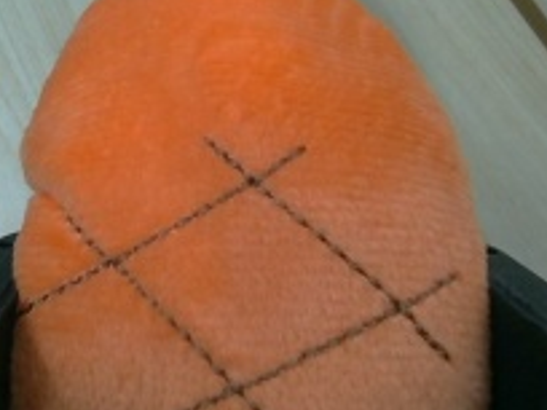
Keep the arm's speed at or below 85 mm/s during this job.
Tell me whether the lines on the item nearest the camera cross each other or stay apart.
The lines cross each other.
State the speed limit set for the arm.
The arm's speed limit is 85 mm/s.
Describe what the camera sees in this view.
A rounded orange plush object fills most of the view, with dark stitched lines crossing on its fuzzy surface. Black parts, likely the gripper's fingers, show at the lower left and right edges. Behind it is a pale, light-coloured surface.
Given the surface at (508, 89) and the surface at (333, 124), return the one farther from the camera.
The surface at (508, 89).
